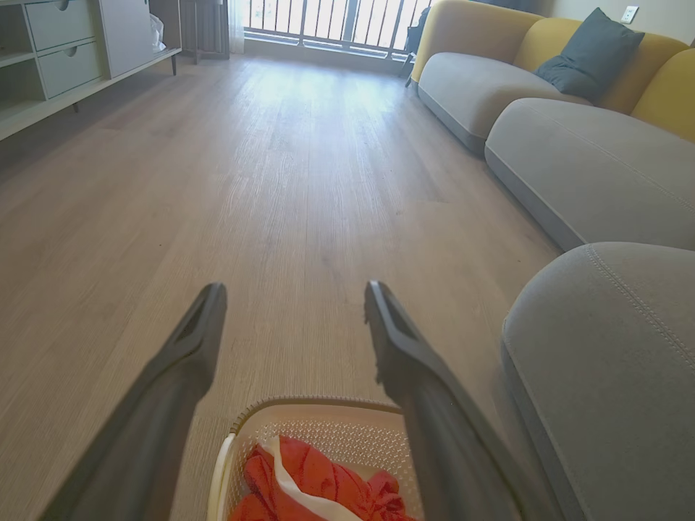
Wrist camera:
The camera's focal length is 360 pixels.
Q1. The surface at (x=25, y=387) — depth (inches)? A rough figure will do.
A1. 22 inches

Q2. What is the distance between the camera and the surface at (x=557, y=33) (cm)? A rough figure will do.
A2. 204 centimetres

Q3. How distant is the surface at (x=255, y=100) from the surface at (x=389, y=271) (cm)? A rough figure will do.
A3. 154 centimetres

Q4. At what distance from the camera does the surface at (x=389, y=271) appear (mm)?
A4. 1001 millimetres

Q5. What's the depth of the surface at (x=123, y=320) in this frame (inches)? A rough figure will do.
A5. 28 inches

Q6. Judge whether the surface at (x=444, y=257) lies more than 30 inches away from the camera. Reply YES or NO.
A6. YES

